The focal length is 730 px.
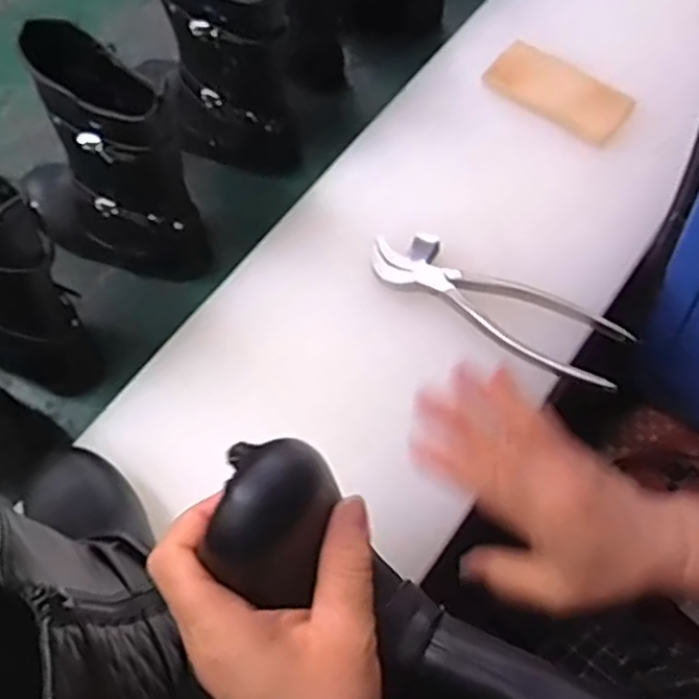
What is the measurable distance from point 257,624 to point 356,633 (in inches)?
1.54

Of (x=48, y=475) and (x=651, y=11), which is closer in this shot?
(x=48, y=475)

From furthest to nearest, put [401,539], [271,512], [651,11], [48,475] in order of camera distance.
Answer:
[651,11]
[401,539]
[48,475]
[271,512]

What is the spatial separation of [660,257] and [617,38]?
292mm

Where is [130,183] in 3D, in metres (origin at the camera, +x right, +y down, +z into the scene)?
(-0.162, -0.124, 0.545)

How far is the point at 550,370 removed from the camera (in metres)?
0.486

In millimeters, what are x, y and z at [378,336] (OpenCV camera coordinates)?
(21, -9, 533)

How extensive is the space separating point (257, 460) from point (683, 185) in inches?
15.73

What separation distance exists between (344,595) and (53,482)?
9.07 inches

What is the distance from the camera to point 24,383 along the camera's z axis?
583mm

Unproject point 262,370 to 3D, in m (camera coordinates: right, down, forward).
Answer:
(-0.065, 0.016, 0.547)

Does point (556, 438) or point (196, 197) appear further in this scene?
point (196, 197)

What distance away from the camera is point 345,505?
0.310m

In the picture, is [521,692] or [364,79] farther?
[364,79]

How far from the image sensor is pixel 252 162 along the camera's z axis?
67.3 centimetres

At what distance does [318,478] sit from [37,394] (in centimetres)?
35.6

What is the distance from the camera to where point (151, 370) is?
0.540m

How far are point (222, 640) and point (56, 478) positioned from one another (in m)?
0.214

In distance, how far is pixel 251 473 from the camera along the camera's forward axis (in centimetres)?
28.1

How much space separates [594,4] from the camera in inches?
29.93

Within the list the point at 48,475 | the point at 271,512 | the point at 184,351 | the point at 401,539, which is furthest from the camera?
the point at 184,351

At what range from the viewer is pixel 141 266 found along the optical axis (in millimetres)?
618

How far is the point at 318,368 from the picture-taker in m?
0.542
